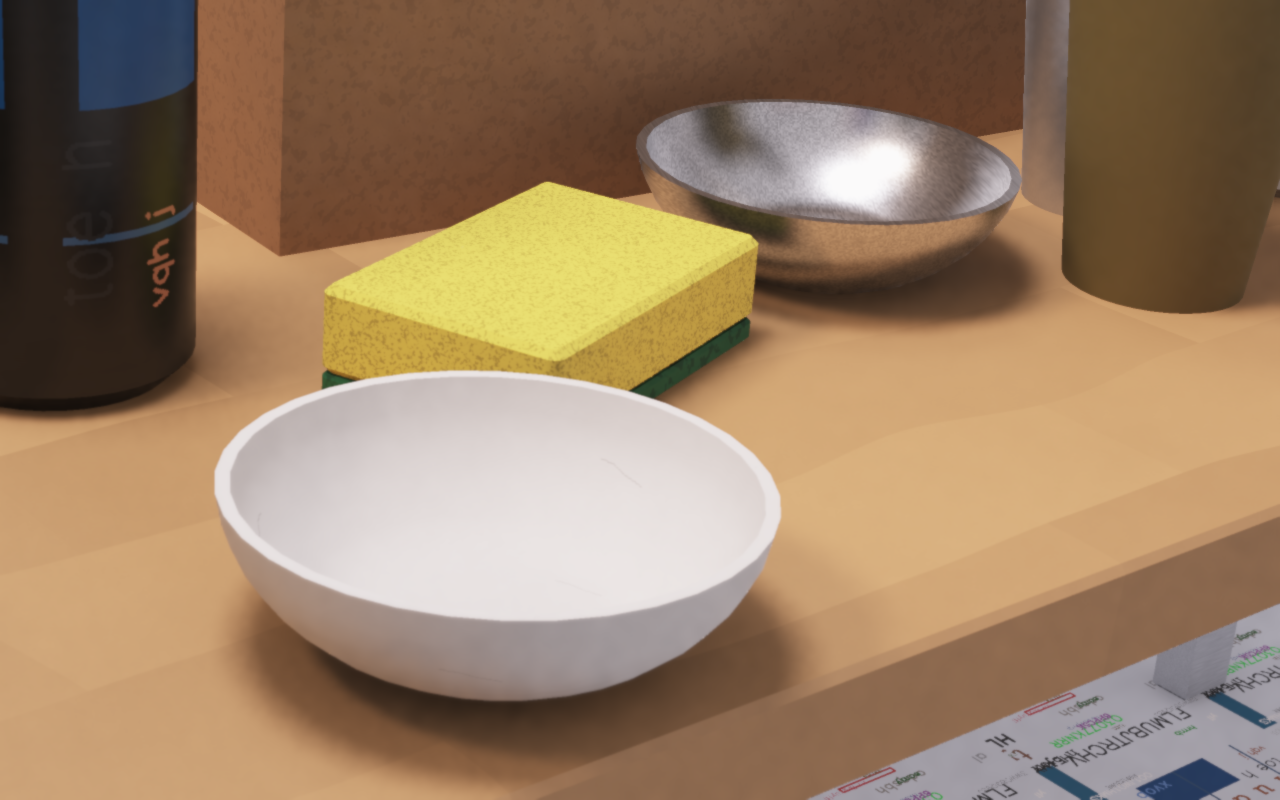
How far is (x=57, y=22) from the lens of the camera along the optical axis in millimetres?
575

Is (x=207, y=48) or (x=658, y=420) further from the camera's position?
(x=207, y=48)

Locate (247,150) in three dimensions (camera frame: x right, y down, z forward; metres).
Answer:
(-0.111, -0.071, 0.729)

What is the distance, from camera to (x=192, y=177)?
0.622 m

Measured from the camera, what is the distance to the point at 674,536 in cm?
55.4

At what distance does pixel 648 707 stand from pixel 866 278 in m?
0.225

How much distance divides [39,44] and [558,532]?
160mm

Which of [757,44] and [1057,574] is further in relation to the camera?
[757,44]

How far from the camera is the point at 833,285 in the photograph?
71.3 centimetres

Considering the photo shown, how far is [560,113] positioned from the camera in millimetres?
766

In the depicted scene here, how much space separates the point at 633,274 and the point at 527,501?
0.101 metres

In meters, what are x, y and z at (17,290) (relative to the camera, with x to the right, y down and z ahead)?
(-0.145, -0.025, 0.600)

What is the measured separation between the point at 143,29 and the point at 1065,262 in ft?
0.968

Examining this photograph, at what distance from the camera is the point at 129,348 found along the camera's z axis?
2.021 feet

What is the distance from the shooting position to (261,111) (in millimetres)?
717

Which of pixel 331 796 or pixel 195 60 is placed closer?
pixel 331 796

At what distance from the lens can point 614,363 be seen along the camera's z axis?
62.7 centimetres
